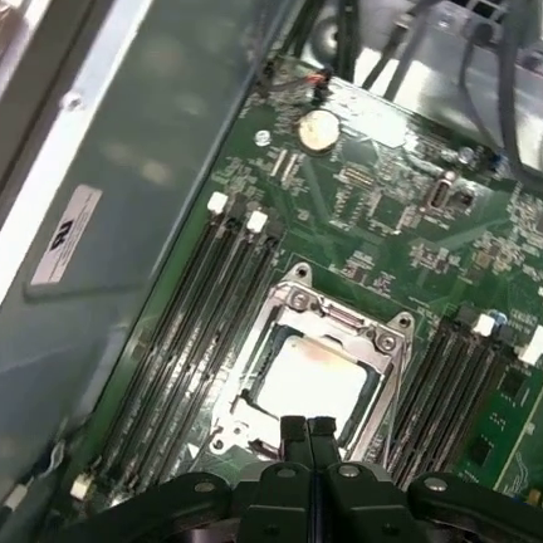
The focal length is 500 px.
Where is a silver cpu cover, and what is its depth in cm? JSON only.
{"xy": [314, 360], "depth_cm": 23.6}
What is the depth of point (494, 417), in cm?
22.5
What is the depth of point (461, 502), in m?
0.102
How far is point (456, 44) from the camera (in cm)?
26.2
